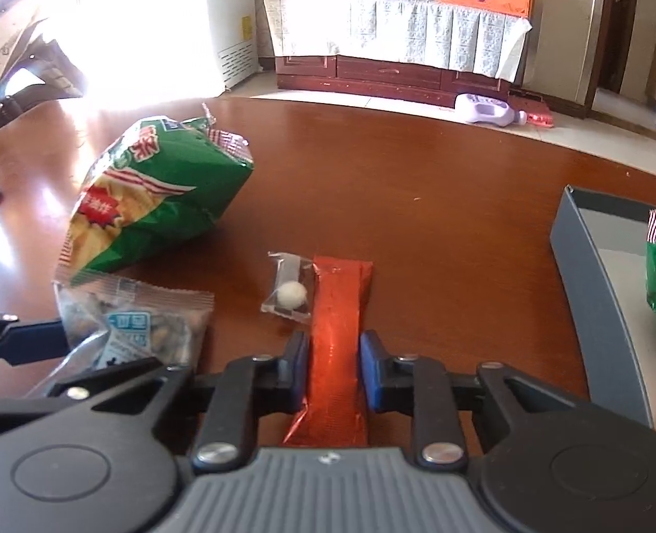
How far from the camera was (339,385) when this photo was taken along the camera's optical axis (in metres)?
0.129

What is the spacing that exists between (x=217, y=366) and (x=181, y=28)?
75.07 inches

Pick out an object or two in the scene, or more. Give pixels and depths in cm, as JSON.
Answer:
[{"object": "brown table", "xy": [428, 200], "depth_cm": 26.8}]

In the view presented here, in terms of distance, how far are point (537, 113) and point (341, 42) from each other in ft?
3.273

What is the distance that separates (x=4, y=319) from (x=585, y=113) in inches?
95.03

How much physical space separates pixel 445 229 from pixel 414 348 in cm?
9.8

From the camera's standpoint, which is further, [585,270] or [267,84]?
[267,84]

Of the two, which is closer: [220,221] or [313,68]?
[220,221]

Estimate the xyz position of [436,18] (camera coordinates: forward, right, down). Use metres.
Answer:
(1.357, 0.467, -1.060)

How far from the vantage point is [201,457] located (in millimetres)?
53

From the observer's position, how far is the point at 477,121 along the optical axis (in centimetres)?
149.6

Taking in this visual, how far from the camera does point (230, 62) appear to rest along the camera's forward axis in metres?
1.778

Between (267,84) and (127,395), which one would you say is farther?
(267,84)

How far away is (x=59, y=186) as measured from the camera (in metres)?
0.309

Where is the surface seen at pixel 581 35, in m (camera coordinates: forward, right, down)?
(1.433, 1.350, -1.209)

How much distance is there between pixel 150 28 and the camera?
153.3 centimetres

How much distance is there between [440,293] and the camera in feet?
0.663

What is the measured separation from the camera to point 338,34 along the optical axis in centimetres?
156.7
